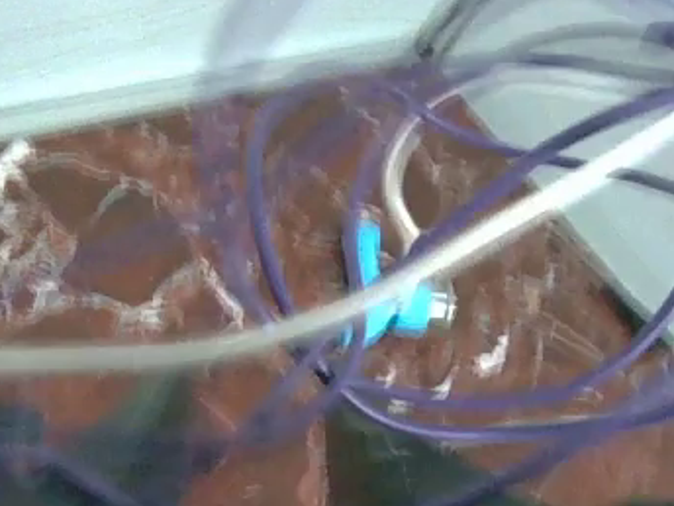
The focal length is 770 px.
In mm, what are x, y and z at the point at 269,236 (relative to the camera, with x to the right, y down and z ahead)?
(-47, -11, 521)

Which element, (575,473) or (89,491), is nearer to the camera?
(89,491)

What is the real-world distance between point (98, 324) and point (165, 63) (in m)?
0.227

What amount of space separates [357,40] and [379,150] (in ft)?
0.446

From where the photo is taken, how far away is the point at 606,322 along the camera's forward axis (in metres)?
0.672

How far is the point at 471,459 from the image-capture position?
510 mm

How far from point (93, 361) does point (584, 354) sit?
0.397m

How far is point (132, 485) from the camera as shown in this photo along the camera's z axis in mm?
93

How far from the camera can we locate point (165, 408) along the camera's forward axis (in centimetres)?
12.5

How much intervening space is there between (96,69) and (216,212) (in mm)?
131

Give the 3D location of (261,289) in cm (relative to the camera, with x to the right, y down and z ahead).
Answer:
(-5.1, 2.4, 50.9)

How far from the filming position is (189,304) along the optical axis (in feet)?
1.551

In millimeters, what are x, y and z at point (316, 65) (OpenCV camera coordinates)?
(-20, -166, 689)

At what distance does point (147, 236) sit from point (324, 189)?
6.34 inches

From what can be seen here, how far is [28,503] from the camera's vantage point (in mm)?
75

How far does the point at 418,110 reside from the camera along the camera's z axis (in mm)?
724

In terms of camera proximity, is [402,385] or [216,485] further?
[402,385]

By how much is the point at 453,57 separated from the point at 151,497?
77.5cm

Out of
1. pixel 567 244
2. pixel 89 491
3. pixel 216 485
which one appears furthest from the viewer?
pixel 567 244

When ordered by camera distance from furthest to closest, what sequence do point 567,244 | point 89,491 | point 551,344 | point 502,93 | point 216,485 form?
1. point 502,93
2. point 567,244
3. point 551,344
4. point 216,485
5. point 89,491

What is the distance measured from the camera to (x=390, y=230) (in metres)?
0.608

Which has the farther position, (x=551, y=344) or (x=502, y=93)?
(x=502, y=93)

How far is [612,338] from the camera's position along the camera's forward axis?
2.172ft
